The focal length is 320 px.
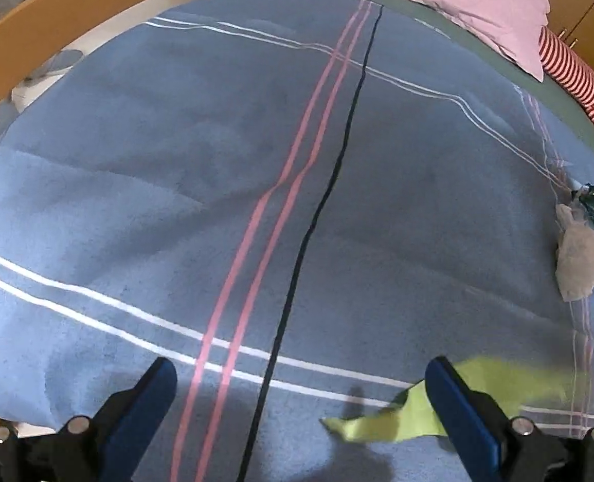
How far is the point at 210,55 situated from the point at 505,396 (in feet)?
1.24

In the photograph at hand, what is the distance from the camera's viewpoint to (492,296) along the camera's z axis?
0.20 metres

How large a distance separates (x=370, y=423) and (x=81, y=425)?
0.14 m

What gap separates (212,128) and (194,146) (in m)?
0.02

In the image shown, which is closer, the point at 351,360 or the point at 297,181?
the point at 351,360

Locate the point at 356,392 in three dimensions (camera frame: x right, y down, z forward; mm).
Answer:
(32, 81, 155)

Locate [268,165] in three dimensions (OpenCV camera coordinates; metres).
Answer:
(-0.019, -0.050, 0.207)

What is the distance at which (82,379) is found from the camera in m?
0.12

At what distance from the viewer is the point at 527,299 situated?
8.36 inches

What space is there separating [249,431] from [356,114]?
24.6cm

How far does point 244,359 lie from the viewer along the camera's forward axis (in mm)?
150

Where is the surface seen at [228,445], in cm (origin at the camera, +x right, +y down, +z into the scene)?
(-3.5, 10.0, 12.9)

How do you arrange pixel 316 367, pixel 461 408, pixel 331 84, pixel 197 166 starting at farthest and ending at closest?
pixel 331 84 → pixel 197 166 → pixel 316 367 → pixel 461 408

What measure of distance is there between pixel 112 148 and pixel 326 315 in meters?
0.18

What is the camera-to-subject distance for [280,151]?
0.21 meters

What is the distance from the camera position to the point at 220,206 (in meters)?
0.18

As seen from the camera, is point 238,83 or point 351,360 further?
point 238,83

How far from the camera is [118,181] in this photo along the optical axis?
176 millimetres

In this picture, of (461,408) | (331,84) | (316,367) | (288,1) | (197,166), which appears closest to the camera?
(461,408)

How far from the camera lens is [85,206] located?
0.16m

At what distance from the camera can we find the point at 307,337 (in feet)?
0.53

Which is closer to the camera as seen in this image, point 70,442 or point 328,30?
point 70,442

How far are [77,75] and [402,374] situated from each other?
14.61 inches
